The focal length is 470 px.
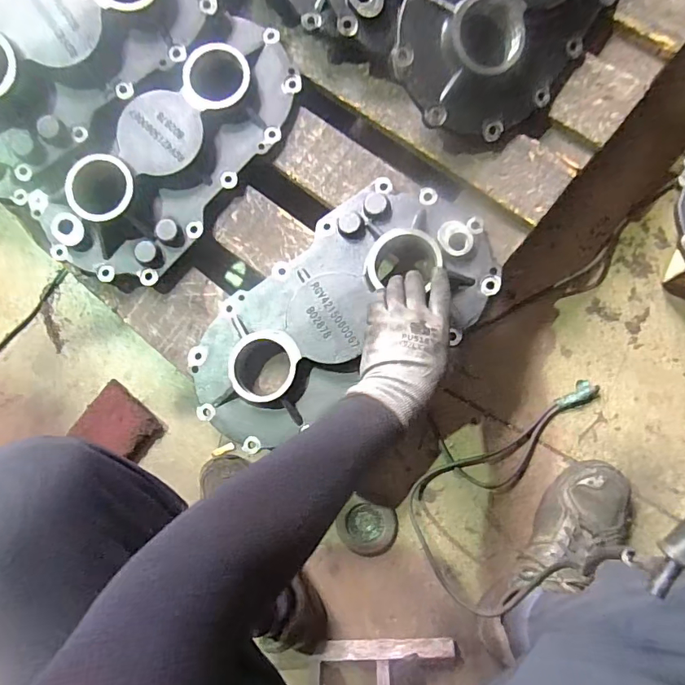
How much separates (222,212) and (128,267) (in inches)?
5.75

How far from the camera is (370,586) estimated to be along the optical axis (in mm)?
669

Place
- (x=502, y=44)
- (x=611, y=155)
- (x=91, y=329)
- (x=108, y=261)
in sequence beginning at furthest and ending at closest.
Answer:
(x=91, y=329) → (x=611, y=155) → (x=108, y=261) → (x=502, y=44)

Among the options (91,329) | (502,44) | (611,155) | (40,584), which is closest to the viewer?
(40,584)

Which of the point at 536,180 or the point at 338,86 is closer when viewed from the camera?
the point at 536,180

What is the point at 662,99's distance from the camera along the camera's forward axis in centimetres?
71.5

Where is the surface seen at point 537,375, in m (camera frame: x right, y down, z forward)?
(0.285, 0.051, 0.686)

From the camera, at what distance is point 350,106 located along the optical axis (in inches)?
25.54

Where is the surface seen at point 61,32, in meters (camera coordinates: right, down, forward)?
(-0.342, -0.374, 0.596)

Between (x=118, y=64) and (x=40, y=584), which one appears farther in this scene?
(x=118, y=64)

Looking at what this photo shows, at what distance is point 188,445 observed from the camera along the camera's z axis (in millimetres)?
748

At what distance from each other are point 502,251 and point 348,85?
0.306 metres

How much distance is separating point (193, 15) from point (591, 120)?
0.517m

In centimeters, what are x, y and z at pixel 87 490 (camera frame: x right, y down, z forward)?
(-17.0, 10.0, 30.5)

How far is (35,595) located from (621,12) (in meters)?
0.835

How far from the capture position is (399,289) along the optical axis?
521 millimetres

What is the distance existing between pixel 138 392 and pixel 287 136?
0.470 meters

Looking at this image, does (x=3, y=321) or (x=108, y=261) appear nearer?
(x=108, y=261)

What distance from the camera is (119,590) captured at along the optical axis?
0.796ft

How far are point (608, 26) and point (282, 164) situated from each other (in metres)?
0.439

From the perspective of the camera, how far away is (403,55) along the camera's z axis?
1.848 feet

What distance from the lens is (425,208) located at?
602 mm

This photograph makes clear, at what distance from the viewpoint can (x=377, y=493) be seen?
0.704 meters
